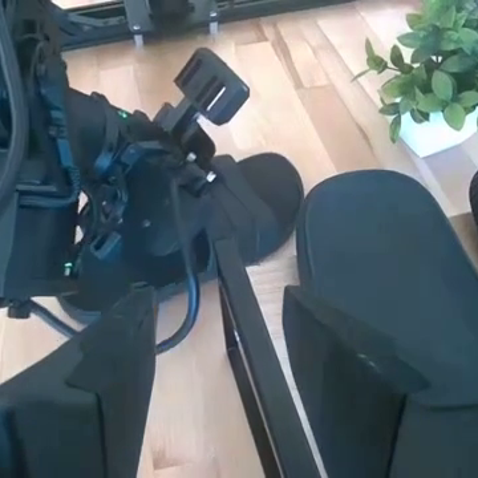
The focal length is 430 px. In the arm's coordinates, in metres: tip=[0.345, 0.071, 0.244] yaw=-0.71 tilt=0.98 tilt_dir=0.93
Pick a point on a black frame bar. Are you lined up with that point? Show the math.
Black frame bar: at (246, 331)
Spot straight below the gripper: (233, 464)
Error right in the image ≈ 0.009 m
Error up in the image ≈ 0.028 m
Image right, in the arm's axes = (cos(yaw), sin(yaw)) = (cos(-0.71), sin(-0.71)) = (0.758, -0.652)
Image up, in the arm's axes = (-sin(yaw), cos(yaw)) = (0.652, 0.758)
Move = error right · image right + error up · image up = 0.009 · (0.758, -0.652) + 0.028 · (0.652, 0.758) = (0.025, 0.015) m
New position = tip + move = (0.345, 0.071) + (0.025, 0.015) = (0.370, 0.086) m
Distance to move = √(0.025² + 0.015²) = 0.029 m
Lined up (within 0.02 m)? 0.029 ≥ 0.02, so no
